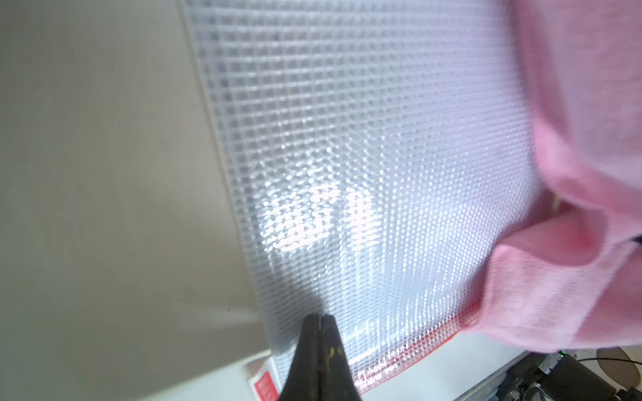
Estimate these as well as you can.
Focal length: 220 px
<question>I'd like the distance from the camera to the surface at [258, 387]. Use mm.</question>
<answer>About 100 millimetres.</answer>
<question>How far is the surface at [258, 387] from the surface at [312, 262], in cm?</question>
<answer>I'd say 6.2 centimetres.</answer>
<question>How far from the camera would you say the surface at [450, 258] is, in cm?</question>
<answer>Looks like 11.7 centimetres.</answer>
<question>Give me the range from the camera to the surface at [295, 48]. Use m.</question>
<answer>Approximately 0.054 metres.</answer>
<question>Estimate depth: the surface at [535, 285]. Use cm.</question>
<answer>Maybe 12.8 centimetres.</answer>
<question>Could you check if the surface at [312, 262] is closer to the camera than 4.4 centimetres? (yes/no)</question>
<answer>no</answer>
